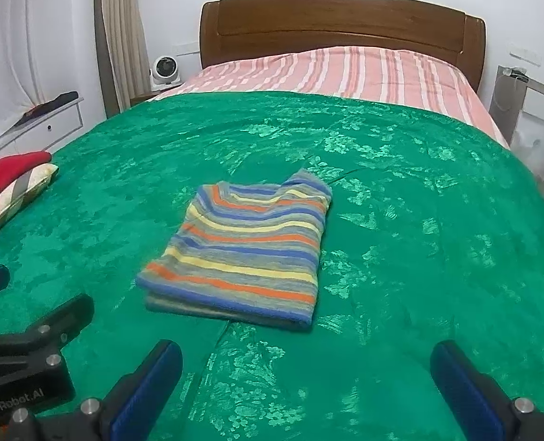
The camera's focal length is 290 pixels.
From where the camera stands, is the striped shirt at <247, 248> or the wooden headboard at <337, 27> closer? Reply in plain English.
Of the striped shirt at <247, 248> and the wooden headboard at <337, 27>, the one in front from the camera's view is the striped shirt.
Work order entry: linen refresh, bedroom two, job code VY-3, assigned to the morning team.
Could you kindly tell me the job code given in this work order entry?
VY-3
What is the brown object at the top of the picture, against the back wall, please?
A wooden headboard.
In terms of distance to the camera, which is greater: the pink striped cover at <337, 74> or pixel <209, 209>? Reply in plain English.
Between the pink striped cover at <337, 74> and pixel <209, 209>, the one lying at greater depth is the pink striped cover at <337, 74>.
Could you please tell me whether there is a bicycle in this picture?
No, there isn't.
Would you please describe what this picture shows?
Black robot gripper parts reach in over a green patterned cloth with a folded striped garment on it, and a bed stands against the wall behind.
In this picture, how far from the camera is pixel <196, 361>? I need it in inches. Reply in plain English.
Along the camera's viewing axis, pixel <196, 361> is 10.1 in out.
